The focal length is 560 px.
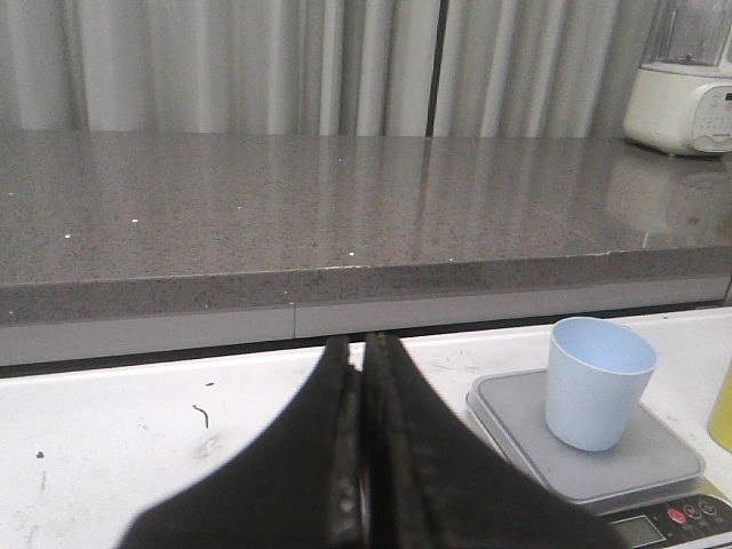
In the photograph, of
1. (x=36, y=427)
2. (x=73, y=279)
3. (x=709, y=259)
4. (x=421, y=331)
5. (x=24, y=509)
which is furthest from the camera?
(x=709, y=259)

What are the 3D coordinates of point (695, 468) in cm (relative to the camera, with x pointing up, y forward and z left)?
(-16.7, 43.1, -25.1)

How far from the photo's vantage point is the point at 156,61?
1073 millimetres

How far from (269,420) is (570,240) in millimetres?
421

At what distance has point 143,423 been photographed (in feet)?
1.595

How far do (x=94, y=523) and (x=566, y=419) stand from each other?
0.349 meters

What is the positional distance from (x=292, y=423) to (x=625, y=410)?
39.6 centimetres

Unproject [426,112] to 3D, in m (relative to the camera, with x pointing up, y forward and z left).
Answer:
(0.296, 1.220, -0.128)

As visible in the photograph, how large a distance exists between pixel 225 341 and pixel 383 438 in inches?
20.68

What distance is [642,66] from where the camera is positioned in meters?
1.263

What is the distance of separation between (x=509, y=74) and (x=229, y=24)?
23.71 inches

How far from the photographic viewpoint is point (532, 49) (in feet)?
4.075

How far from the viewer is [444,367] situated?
0.591 m

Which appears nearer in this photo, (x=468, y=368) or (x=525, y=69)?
(x=468, y=368)

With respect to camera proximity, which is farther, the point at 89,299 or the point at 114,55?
the point at 114,55

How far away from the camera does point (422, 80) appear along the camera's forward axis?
118.8cm

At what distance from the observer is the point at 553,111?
4.369 feet

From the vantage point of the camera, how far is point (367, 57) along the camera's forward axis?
1.143 m

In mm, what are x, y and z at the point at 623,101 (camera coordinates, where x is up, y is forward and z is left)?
(360, 1377, -625)

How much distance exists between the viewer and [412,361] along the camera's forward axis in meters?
0.109

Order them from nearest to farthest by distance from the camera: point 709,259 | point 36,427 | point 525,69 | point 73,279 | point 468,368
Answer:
point 36,427, point 73,279, point 468,368, point 709,259, point 525,69

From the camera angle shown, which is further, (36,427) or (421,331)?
(421,331)

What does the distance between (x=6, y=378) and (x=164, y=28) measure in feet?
2.435
